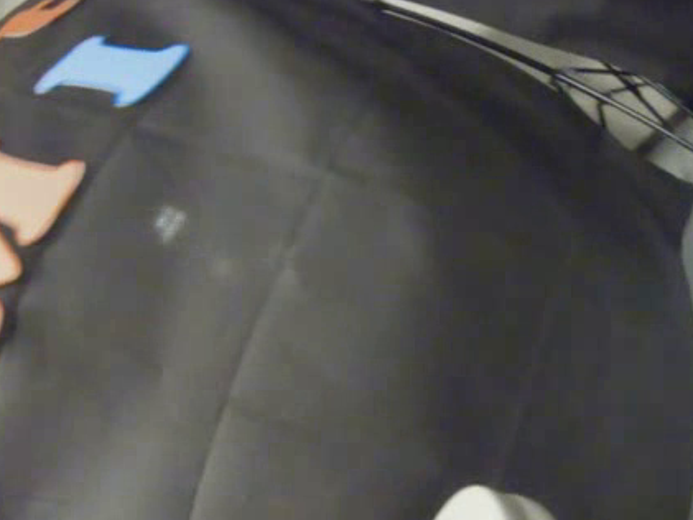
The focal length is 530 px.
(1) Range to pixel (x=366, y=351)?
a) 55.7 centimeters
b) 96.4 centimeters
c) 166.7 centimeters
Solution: a) 55.7 centimeters
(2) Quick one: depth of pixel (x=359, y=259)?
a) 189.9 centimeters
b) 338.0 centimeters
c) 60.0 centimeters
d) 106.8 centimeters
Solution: c) 60.0 centimeters
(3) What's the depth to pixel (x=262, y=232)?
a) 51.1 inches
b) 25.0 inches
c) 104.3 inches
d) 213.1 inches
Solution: b) 25.0 inches
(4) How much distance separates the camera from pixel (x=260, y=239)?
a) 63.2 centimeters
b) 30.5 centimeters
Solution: a) 63.2 centimeters
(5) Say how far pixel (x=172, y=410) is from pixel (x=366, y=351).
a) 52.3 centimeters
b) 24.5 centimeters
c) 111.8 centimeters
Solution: b) 24.5 centimeters
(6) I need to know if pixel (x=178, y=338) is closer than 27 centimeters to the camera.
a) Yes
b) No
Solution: b) No
